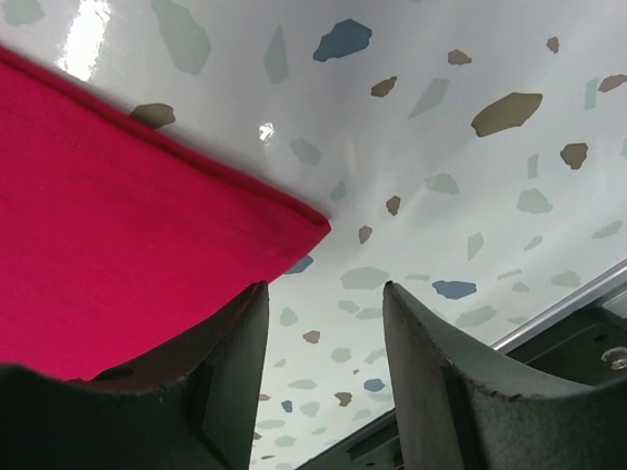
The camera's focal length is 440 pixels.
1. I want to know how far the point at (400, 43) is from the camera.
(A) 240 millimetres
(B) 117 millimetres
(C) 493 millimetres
B
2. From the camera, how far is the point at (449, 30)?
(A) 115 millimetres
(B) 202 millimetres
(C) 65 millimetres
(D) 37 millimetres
A
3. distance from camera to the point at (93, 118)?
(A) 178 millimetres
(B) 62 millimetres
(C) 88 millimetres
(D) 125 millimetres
D
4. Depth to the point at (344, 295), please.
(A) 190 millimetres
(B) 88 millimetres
A
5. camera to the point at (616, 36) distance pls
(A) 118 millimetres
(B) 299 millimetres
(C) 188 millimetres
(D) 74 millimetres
A
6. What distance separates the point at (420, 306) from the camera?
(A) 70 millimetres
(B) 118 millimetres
B
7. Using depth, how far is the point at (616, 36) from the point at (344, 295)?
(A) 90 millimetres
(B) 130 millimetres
B
